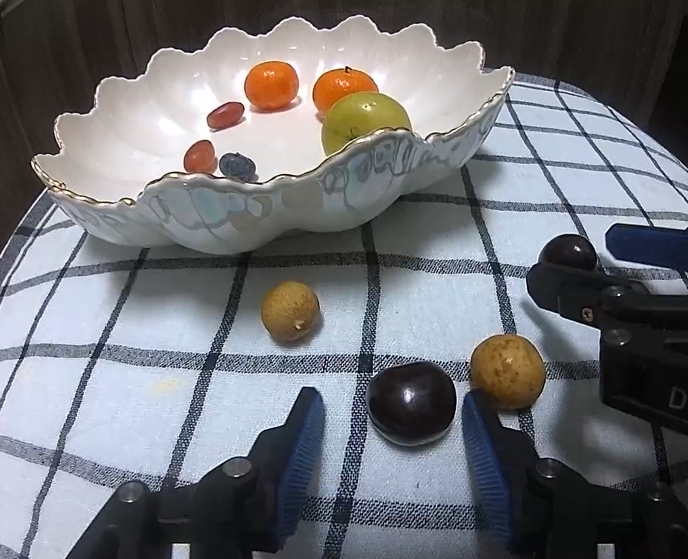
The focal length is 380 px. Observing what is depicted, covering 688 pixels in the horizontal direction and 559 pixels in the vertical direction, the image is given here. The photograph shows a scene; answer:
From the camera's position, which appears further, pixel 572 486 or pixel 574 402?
pixel 574 402

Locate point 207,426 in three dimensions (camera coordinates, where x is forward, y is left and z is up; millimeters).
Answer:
(123, 51, -52)

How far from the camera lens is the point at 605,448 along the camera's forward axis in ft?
0.331

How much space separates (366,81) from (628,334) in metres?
0.231

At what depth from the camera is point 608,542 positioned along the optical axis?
0.050 meters

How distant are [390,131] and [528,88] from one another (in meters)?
0.316

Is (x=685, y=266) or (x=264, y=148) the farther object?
(x=264, y=148)

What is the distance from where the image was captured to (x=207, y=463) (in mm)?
113

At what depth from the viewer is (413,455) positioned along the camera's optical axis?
0.111 meters

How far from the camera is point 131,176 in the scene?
0.216 metres

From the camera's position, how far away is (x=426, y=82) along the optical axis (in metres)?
0.247

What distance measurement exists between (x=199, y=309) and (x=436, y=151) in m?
0.120

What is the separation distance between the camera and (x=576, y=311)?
106 mm

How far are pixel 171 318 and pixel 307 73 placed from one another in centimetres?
24.4

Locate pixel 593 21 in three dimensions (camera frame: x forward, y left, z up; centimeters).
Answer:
(42.8, -40.9, 46.8)

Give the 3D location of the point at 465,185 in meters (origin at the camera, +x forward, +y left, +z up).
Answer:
(0.209, -0.071, 0.056)

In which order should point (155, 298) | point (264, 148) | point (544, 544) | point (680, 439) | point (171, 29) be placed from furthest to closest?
point (171, 29)
point (264, 148)
point (155, 298)
point (680, 439)
point (544, 544)

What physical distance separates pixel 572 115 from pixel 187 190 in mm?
338

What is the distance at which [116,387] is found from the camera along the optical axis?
0.133m

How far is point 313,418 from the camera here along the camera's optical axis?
0.359 feet

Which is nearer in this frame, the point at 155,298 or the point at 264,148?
the point at 155,298

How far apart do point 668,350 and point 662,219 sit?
0.195 m

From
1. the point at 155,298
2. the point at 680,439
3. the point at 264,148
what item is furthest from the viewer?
the point at 264,148
